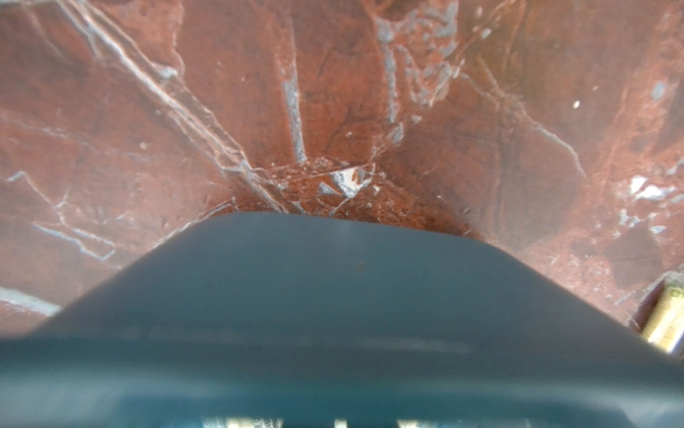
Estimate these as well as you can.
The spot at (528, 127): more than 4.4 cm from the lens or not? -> yes
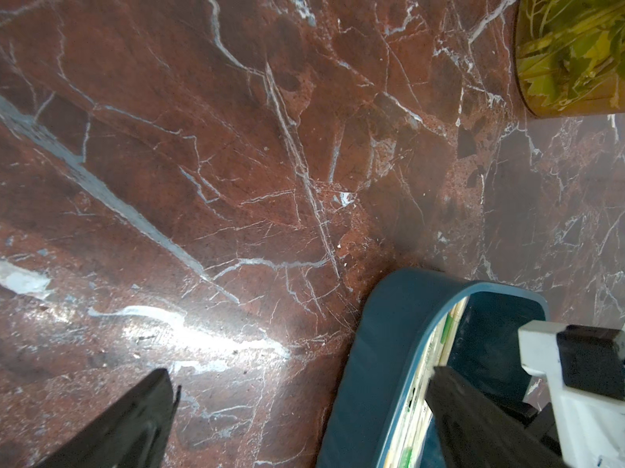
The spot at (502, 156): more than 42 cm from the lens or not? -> no
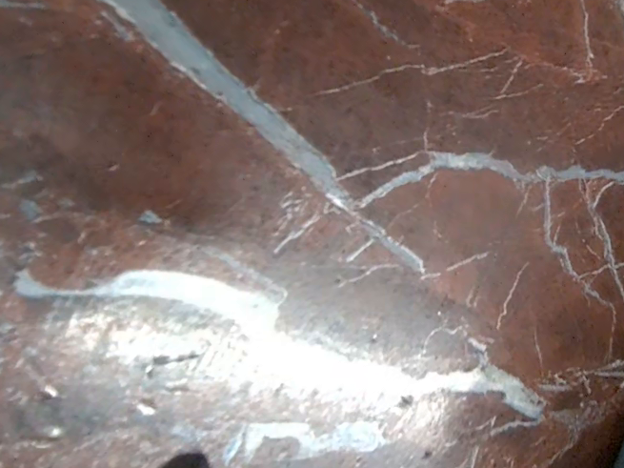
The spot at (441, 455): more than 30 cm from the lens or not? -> no
